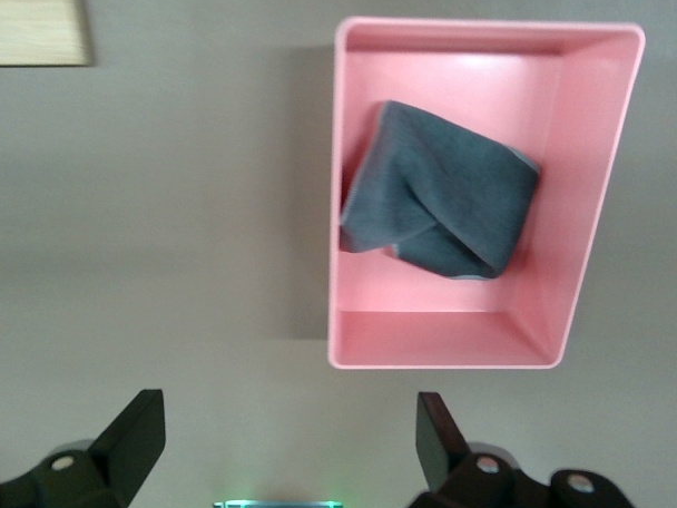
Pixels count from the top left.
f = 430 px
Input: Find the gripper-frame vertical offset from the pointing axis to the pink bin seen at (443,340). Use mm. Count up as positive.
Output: -81
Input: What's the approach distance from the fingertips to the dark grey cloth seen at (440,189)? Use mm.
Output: 299
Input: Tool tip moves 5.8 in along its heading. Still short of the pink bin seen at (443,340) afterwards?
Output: Yes.
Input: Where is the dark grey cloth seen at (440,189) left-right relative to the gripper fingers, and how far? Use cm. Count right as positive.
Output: 13.6
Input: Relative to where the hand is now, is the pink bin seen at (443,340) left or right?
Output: right
